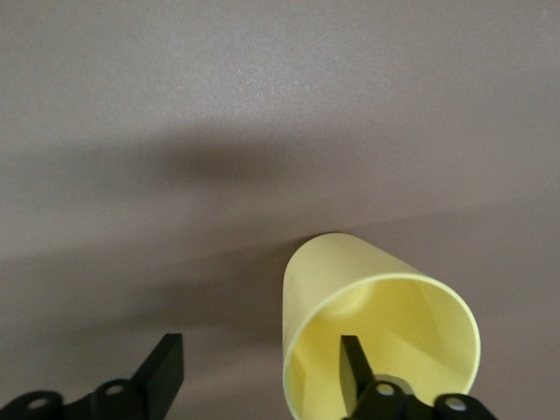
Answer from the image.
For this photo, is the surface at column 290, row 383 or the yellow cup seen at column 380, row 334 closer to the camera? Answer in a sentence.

Between the surface at column 290, row 383 and the yellow cup seen at column 380, row 334, the one closer to the camera is the surface at column 290, row 383.

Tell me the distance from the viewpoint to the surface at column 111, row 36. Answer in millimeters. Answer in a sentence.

The estimated depth of the surface at column 111, row 36 from the camera is 172mm.

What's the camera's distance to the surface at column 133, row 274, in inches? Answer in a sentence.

The depth of the surface at column 133, row 274 is 7.9in.

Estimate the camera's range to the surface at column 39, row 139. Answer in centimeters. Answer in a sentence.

The estimated depth of the surface at column 39, row 139 from the camera is 17.9cm.

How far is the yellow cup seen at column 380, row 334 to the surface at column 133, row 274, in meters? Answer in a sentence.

In the real scene, the yellow cup seen at column 380, row 334 and the surface at column 133, row 274 are separated by 0.138m, point to point.

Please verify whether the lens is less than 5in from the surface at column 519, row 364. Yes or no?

No.

